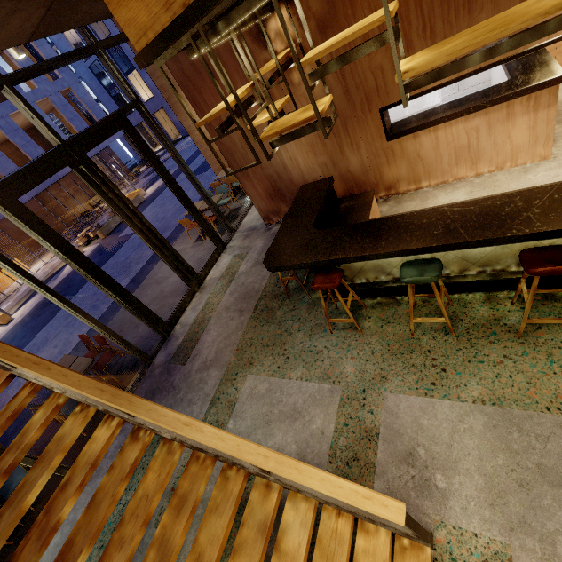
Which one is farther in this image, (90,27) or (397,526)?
(90,27)

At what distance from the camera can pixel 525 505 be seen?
7.10ft

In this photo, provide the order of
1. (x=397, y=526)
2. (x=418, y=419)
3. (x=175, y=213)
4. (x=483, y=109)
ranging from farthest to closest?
(x=175, y=213) > (x=483, y=109) > (x=418, y=419) > (x=397, y=526)

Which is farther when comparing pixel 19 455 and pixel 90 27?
pixel 90 27

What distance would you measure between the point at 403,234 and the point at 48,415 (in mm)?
3780

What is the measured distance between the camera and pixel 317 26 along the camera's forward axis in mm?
4107

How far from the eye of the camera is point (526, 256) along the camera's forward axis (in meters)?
2.53

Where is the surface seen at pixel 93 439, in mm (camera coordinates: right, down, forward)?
(-1643, 1387, 2497)

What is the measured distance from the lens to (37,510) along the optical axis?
14.6 ft

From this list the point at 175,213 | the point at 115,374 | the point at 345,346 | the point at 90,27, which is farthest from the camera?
the point at 90,27

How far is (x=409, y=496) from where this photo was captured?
2511 millimetres

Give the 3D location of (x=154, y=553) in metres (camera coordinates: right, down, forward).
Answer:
(-0.92, 1.99, 2.08)

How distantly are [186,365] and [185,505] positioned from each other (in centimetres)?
309

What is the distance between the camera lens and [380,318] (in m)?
3.89

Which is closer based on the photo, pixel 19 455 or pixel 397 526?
pixel 397 526

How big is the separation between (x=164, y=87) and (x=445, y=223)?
35.1 feet

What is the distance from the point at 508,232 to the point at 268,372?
128 inches

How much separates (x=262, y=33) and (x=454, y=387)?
213 inches

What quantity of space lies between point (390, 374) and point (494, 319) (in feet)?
4.30

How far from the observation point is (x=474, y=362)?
2.98 meters

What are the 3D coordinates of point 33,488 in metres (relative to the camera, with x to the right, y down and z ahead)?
(-1.90, 1.60, 2.19)

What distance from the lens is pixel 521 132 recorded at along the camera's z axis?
14.0 ft

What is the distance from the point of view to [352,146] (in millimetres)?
5213
